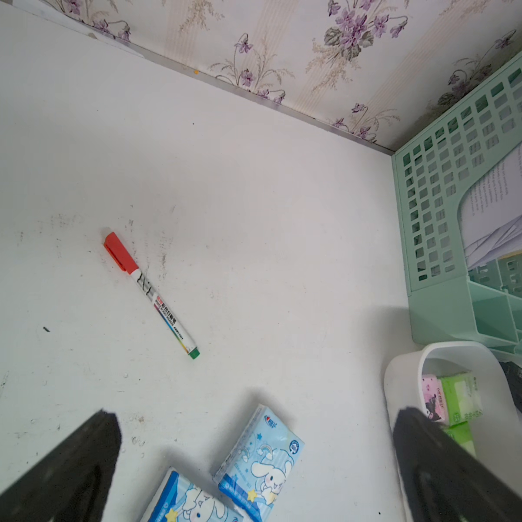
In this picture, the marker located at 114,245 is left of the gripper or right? left
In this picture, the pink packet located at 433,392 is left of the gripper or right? right
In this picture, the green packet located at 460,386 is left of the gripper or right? right
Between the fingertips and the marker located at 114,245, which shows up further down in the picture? the fingertips
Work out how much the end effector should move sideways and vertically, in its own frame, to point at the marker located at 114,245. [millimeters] 142mm to the left, 33mm down
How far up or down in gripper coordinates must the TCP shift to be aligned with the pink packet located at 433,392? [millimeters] 218mm down
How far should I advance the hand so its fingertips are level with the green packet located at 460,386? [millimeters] 206mm
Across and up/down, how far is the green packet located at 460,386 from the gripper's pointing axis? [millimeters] 262mm to the right, 224mm down
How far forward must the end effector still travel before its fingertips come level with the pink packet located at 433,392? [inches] 7.6in
